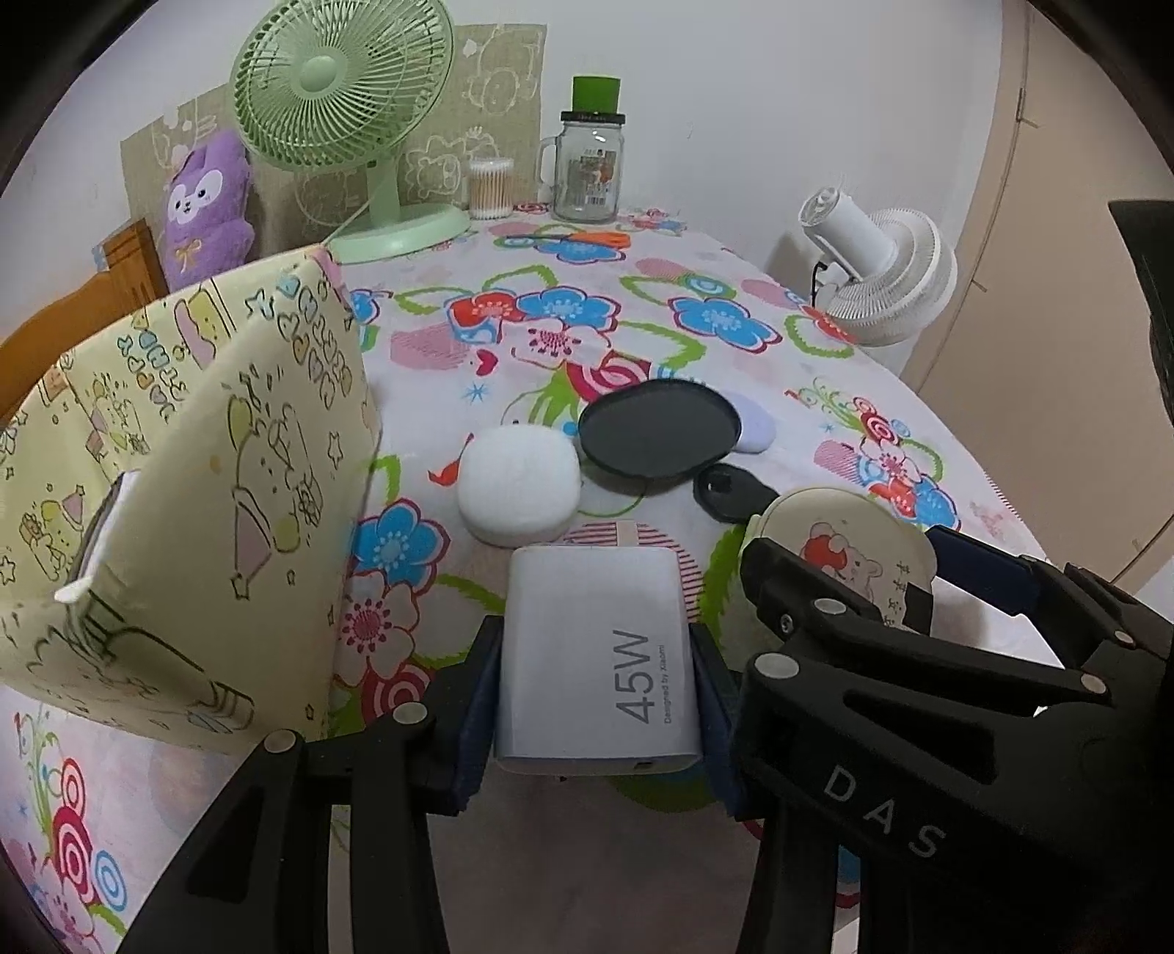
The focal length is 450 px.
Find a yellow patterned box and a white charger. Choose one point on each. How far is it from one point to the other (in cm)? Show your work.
Yellow patterned box: at (230, 392), depth ≈ 7.5 cm
White charger: at (596, 660), depth ≈ 9.7 cm
Difference across the image ≈ 10.2 cm
Depth difference = 9.7 − 7.5 = 2.2 cm
Straight-line distance = √(difference across the image² + depth difference²) = √(10.2² + 2.2²) = 10.4 cm
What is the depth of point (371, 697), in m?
0.124
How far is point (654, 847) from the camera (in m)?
0.102
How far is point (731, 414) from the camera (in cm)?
19.3
